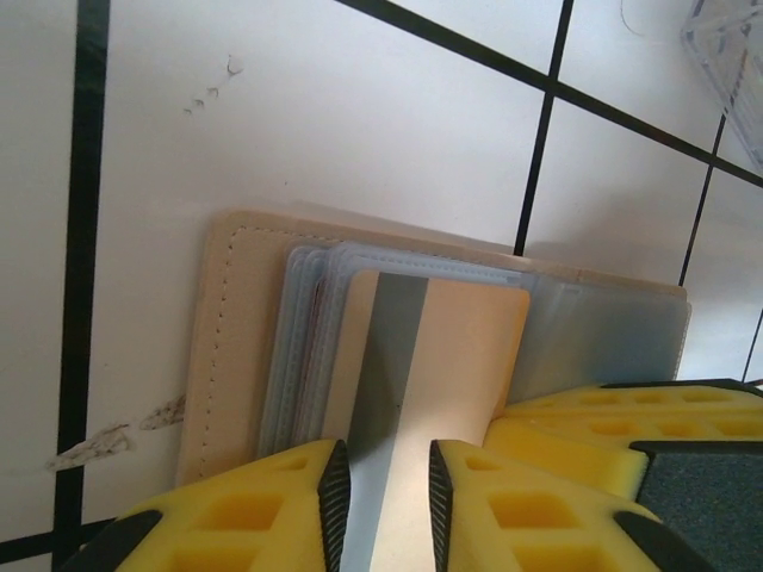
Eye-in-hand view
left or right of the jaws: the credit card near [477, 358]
right
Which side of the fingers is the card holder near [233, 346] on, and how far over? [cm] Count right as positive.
-2.8
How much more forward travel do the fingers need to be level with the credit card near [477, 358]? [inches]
0.9
